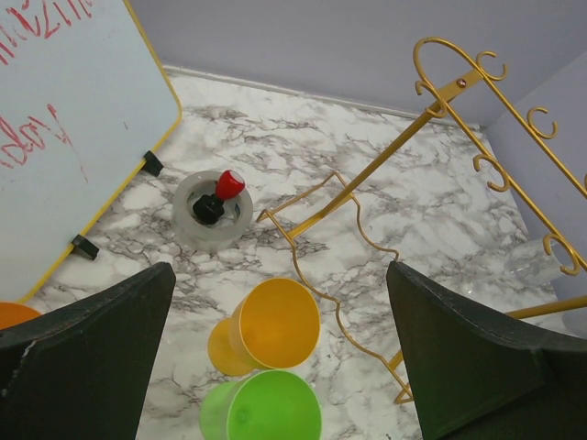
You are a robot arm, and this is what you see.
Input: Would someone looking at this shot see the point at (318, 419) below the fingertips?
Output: Yes.
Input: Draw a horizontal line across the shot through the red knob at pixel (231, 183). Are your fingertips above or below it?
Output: In the shot, the fingertips are below the red knob at pixel (231, 183).
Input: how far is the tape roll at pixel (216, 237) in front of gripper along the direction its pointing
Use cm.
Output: 21.6 cm ahead.
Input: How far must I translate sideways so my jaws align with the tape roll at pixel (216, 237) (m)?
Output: 0.100 m to the left, more or less.
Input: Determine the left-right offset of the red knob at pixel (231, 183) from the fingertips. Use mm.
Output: I'd say 80 mm to the left.
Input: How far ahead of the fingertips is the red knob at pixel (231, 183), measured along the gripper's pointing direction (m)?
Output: 0.270 m.
